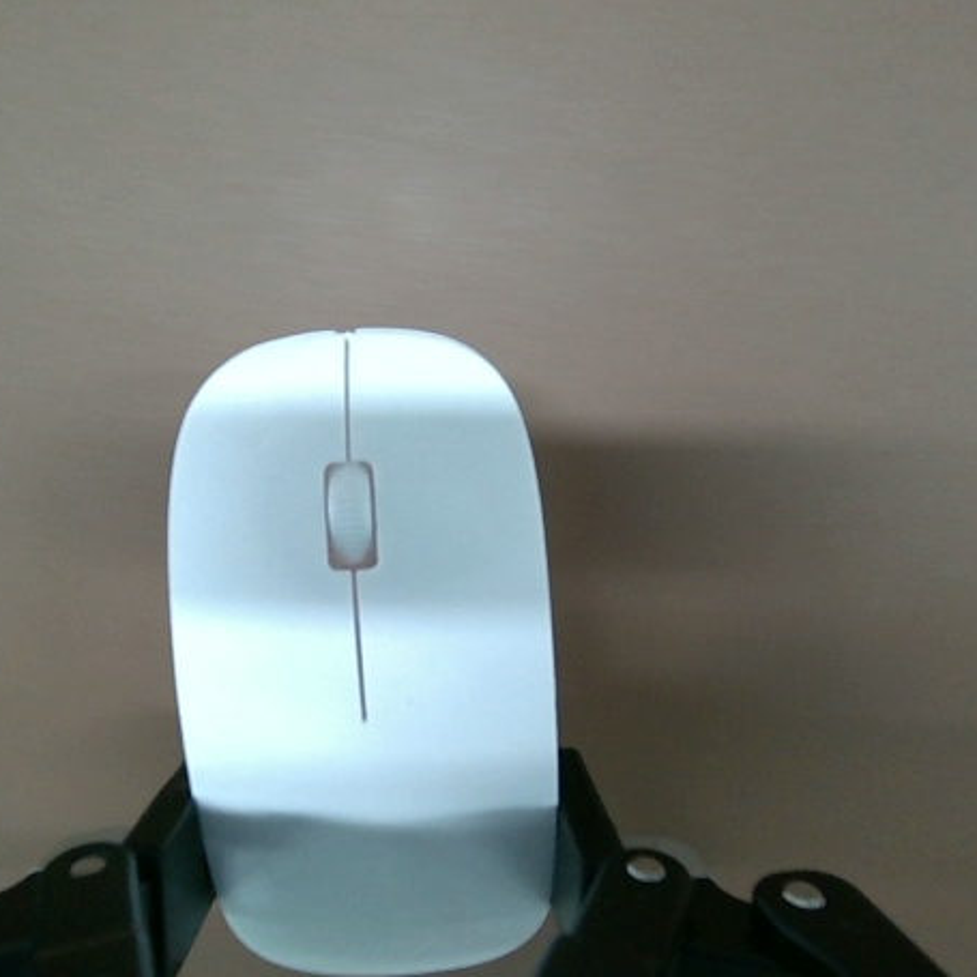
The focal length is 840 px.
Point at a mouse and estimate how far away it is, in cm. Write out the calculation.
Location: (361, 589)
Opposite edges: (175, 664), (550, 641)
Span in pixels = √((550 − 175)² + (664 − 641)²) = 376 px
Physical span ≈ 5.9 cm
Distance from the camera = focal length × physical span / span in pixels = 840 × 5.9 / 376 = 13.2 cm
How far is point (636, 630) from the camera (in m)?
0.188
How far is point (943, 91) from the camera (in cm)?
16.8
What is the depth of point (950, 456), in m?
0.179
